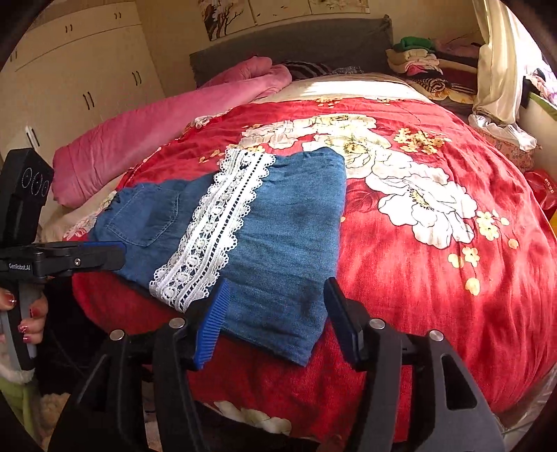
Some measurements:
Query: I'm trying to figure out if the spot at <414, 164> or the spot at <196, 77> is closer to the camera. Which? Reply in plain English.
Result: The spot at <414, 164>, I think.
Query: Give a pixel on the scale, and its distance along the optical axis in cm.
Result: This photo doesn't show any scale.
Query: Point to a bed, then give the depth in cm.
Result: <434, 278>, 13.7 cm
